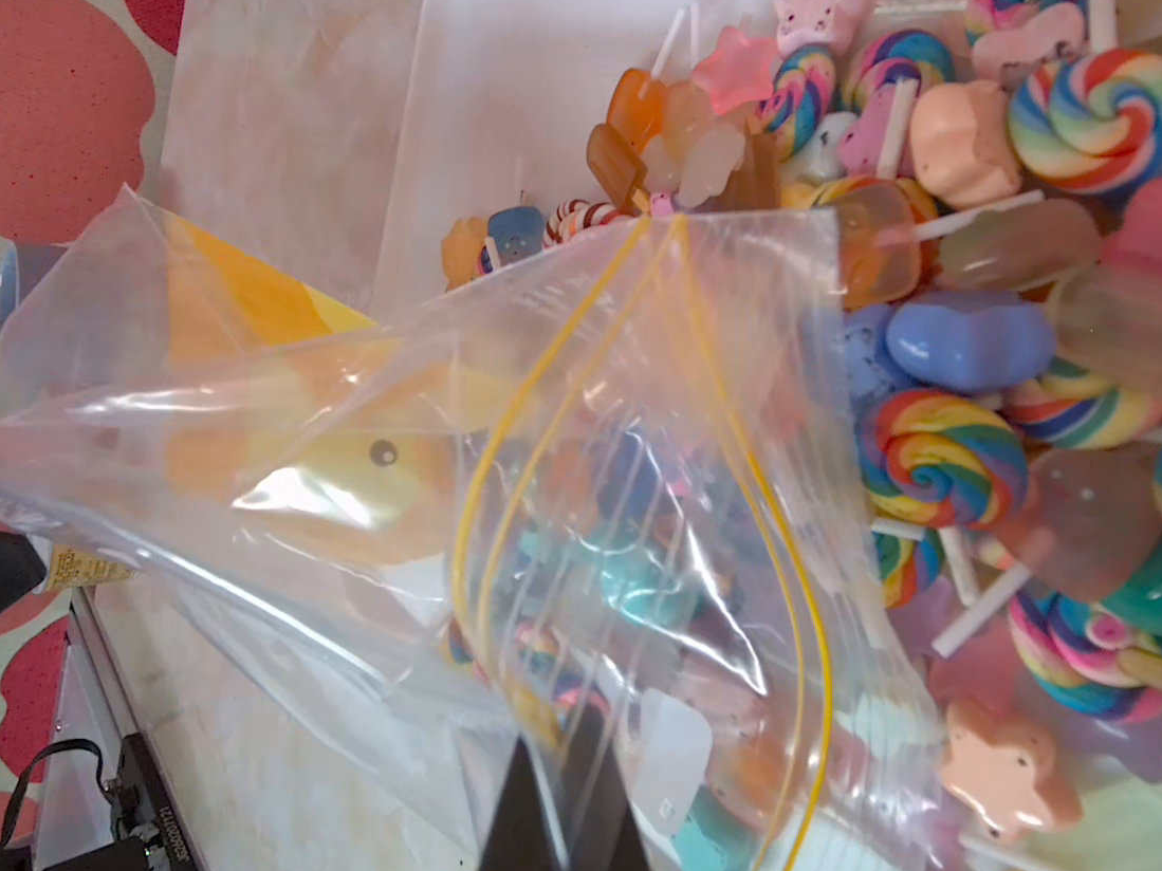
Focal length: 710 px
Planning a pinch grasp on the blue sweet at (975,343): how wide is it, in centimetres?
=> Probably around 1.6 centimetres.
